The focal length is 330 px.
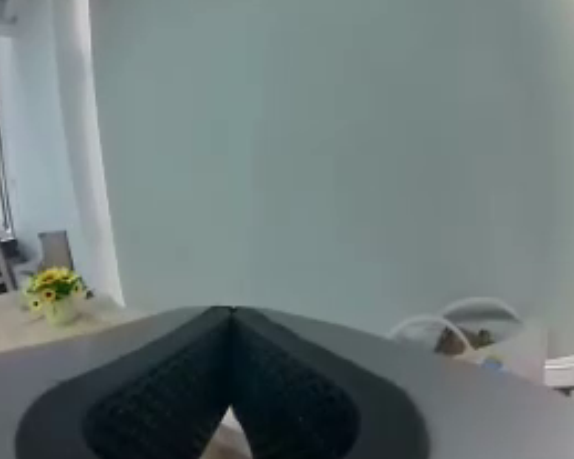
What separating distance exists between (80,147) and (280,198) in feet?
3.575

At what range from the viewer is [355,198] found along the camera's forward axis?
30.88 inches

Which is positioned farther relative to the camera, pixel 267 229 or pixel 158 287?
pixel 158 287

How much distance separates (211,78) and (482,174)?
77.0cm

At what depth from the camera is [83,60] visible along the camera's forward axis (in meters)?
1.328

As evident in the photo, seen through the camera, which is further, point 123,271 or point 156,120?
point 123,271

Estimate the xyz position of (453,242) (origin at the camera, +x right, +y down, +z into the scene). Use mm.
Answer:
(345, 37, 691)

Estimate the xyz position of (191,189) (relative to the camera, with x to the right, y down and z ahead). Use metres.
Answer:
(-0.325, -0.130, 1.109)

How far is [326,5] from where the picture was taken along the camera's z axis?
2.168ft

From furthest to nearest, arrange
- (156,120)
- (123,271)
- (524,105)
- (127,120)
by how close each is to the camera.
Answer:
(123,271)
(127,120)
(156,120)
(524,105)

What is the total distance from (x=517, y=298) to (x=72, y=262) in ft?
6.242

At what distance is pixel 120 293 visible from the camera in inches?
61.10

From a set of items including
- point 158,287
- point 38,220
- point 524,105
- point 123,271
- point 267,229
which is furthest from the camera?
point 38,220

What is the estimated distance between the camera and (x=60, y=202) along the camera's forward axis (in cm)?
155.1

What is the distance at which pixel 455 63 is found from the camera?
0.570m

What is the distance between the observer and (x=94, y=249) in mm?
1428

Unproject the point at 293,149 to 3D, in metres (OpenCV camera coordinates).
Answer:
(0.020, -0.201, 0.836)

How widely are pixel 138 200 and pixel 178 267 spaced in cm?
34.2

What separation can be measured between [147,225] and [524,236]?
49.88 inches

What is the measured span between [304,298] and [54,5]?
5.928 ft

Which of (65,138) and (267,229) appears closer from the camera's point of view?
(267,229)

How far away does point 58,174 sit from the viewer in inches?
58.25

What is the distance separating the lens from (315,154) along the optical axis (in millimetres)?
805
